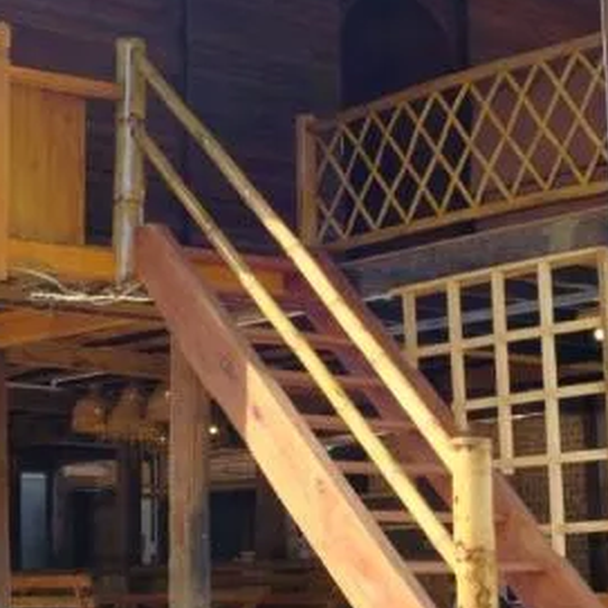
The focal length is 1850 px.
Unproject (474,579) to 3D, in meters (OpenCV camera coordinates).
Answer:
(0.63, 1.02, 6.98)

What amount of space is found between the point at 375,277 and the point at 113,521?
9156 millimetres

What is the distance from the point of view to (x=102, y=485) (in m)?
19.5

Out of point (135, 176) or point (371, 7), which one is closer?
point (135, 176)

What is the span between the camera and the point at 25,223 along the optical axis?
906cm

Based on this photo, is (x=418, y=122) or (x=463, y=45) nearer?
(x=418, y=122)

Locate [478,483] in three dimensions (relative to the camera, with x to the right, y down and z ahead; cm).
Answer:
(66, 67, 706)

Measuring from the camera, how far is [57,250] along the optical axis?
30.1 ft

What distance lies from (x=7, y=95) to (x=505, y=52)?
4999 millimetres

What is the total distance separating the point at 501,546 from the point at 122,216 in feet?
8.41

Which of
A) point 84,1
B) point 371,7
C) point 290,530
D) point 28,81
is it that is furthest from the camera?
point 290,530

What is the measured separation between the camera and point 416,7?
42.7 feet

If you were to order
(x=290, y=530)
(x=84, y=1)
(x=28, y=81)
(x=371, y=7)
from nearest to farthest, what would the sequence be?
(x=28, y=81) < (x=84, y=1) < (x=371, y=7) < (x=290, y=530)

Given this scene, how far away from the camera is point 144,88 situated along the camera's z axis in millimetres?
9768

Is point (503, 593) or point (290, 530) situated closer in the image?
point (503, 593)

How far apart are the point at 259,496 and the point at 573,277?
6.09m

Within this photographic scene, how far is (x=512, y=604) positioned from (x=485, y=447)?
16.7 ft

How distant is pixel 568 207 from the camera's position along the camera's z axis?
12.9 metres

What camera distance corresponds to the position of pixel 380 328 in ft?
31.6

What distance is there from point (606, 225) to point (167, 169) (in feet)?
7.32

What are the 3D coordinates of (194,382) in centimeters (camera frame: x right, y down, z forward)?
(-59, 42, 1000)

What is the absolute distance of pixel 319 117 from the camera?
11.6m

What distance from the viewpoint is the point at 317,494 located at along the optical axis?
8.07 metres
